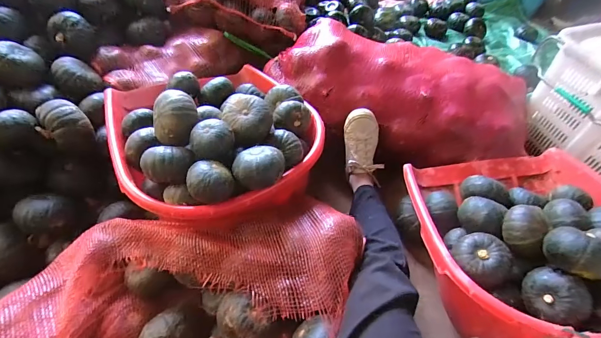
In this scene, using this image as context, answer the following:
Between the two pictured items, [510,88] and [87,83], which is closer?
[87,83]

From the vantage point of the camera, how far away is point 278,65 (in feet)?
3.005

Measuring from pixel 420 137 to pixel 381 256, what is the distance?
35.4 centimetres

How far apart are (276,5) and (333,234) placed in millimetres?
688

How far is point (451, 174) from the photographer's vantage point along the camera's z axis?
31.69 inches

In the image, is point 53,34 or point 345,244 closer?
point 345,244

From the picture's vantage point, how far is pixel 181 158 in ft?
1.937

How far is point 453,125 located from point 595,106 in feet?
1.055

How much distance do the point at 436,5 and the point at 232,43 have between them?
1.002 metres

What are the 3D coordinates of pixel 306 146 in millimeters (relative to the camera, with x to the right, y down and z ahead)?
(13, -51, 756)

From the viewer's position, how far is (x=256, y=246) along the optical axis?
589mm

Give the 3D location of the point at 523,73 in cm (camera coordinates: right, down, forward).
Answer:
(80.8, -34.5, 119.0)

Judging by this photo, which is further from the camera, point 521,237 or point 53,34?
point 53,34

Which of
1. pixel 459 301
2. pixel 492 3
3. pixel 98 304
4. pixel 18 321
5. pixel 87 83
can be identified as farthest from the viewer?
pixel 492 3

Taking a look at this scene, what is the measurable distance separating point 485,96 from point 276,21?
600 mm

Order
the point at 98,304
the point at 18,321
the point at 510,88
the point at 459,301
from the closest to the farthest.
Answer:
1. the point at 18,321
2. the point at 98,304
3. the point at 459,301
4. the point at 510,88

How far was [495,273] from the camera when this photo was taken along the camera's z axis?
563mm

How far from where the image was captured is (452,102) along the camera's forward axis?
796mm

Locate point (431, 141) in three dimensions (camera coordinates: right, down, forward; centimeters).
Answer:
(32.2, -6.7, 80.8)

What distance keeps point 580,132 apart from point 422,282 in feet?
1.840

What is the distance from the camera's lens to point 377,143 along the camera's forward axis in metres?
0.832

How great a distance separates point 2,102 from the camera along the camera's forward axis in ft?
2.211

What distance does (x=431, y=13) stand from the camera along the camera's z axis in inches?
56.46
